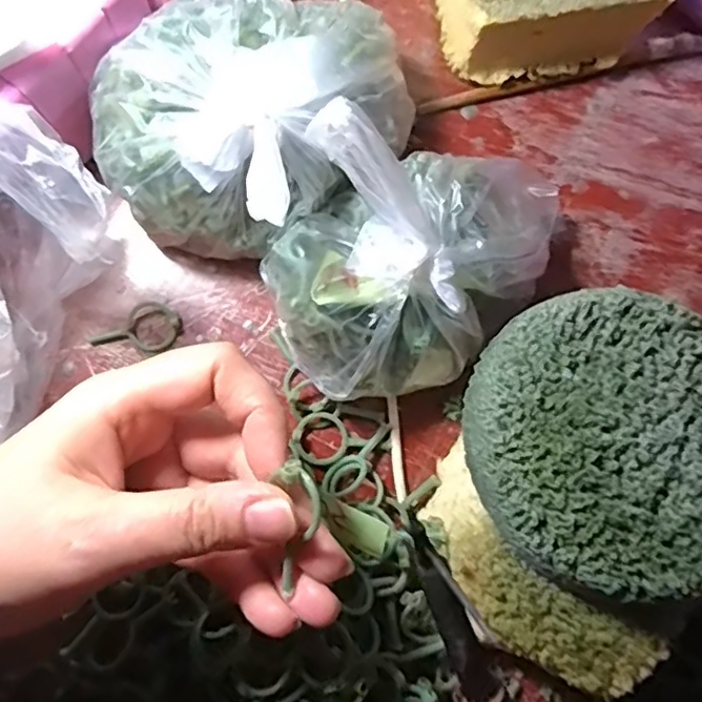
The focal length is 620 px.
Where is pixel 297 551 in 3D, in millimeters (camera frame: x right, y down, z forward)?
(-17, 60, 196)

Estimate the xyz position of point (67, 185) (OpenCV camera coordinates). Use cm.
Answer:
(-9.6, -5.6, 19.9)

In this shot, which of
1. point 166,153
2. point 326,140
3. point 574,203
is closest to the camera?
point 326,140

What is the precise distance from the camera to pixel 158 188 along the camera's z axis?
0.767 ft

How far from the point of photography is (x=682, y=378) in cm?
22.6

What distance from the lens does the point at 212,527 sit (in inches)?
7.26

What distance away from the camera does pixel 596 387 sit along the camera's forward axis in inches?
8.78

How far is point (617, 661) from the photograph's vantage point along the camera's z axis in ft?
0.768

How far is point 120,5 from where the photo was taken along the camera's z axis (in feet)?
0.749

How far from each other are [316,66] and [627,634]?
0.772 feet

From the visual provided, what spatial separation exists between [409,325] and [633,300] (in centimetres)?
8.0

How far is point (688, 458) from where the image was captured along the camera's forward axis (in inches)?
8.66

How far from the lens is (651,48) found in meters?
0.308

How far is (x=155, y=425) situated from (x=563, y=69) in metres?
0.253

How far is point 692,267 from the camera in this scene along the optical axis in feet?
0.984

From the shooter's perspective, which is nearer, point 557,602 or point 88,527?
point 88,527

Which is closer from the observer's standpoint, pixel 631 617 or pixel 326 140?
pixel 326 140

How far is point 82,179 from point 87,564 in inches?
4.88

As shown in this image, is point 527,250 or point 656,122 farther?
point 656,122

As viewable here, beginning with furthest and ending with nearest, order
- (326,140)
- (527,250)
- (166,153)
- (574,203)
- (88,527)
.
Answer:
1. (574,203)
2. (527,250)
3. (166,153)
4. (326,140)
5. (88,527)

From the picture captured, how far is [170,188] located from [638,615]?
229 mm

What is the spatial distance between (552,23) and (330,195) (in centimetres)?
12.3

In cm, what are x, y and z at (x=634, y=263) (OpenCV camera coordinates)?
(13.1, -4.2, 29.9)
